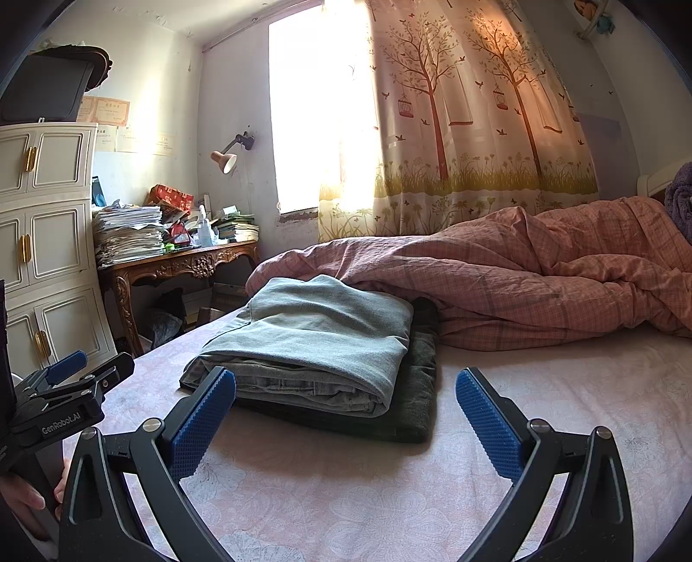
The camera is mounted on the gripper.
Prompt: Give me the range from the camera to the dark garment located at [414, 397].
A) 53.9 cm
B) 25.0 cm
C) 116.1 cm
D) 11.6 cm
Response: B

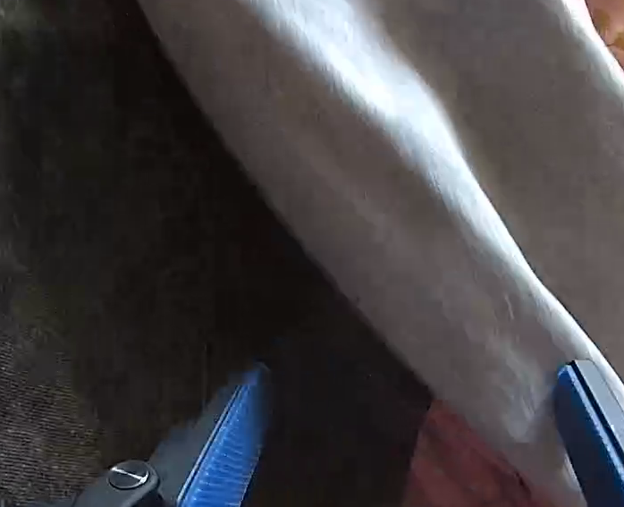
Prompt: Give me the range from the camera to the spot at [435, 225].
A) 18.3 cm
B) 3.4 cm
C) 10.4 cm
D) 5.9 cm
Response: C

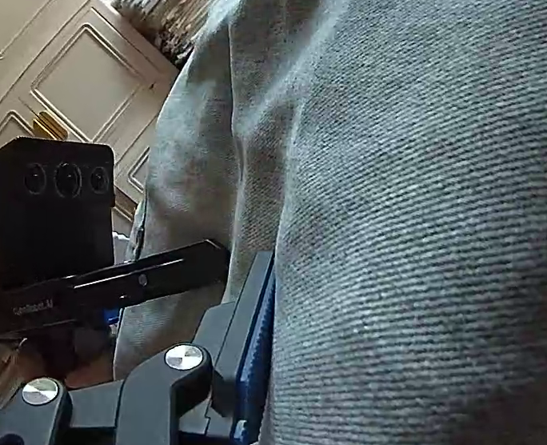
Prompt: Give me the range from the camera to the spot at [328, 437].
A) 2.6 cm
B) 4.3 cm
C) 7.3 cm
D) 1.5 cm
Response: C

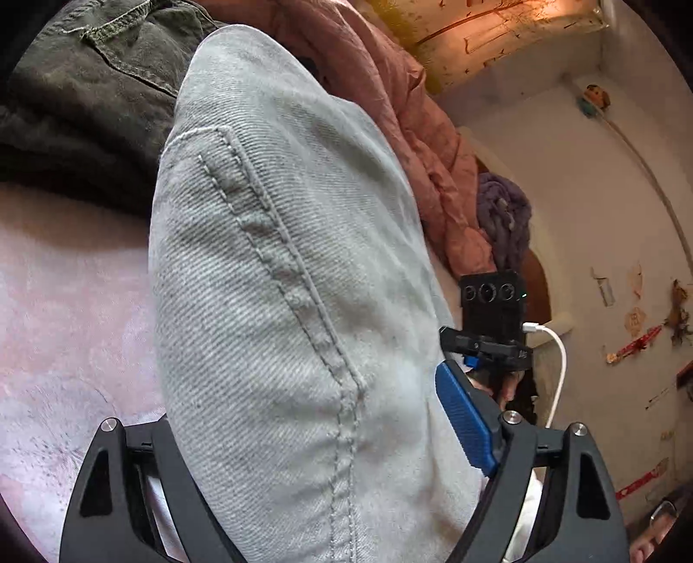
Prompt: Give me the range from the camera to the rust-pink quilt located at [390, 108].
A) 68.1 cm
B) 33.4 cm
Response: B

